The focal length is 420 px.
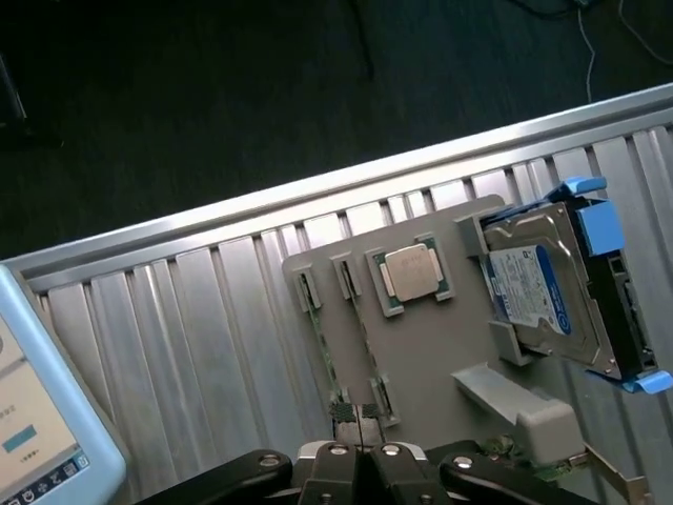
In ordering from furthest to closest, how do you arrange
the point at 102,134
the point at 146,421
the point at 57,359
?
the point at 102,134, the point at 146,421, the point at 57,359

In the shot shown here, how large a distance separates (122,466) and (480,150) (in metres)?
0.408

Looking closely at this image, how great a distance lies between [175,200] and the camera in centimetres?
121.2

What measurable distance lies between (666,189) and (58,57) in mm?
1543

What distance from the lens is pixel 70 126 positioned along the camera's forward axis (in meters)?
1.229

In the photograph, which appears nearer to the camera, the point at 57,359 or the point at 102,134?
the point at 57,359

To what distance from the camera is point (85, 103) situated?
1236 millimetres

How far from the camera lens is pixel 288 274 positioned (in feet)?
1.215

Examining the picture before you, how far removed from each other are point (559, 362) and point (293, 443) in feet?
0.825

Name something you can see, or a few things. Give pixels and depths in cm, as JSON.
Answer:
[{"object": "grey holder", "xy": [422, 347], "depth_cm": 36.3}, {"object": "hard drive", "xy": [548, 294], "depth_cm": 26.4}, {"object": "bench", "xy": [199, 316], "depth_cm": 37.3}]

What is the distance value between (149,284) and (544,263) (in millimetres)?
321

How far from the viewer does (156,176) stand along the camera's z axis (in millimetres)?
1218

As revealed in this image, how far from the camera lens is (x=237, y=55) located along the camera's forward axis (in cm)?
125.7

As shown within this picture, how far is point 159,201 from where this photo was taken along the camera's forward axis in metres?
1.211

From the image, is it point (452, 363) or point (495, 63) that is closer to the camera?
point (452, 363)

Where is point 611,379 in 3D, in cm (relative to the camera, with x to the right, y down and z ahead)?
(15.6, 6.9, 23.2)

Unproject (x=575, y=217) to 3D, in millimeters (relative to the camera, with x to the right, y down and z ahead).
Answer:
(129, -22, 221)

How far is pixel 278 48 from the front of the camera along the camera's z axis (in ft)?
4.137
